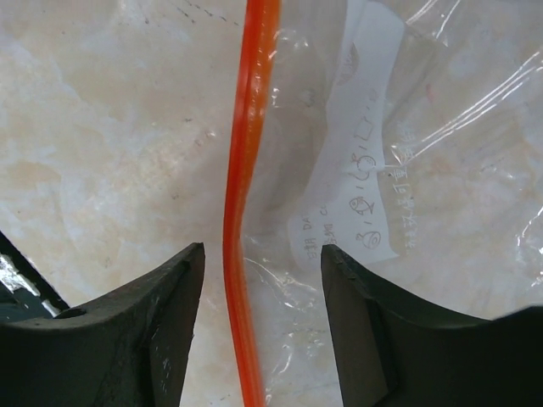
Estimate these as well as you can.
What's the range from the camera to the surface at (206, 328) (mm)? 184
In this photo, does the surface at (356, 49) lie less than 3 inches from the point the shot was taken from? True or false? false
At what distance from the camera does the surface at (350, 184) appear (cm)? 18.0
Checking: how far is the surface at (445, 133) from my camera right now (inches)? 7.2
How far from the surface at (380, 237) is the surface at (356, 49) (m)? 0.101
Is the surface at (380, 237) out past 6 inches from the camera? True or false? true
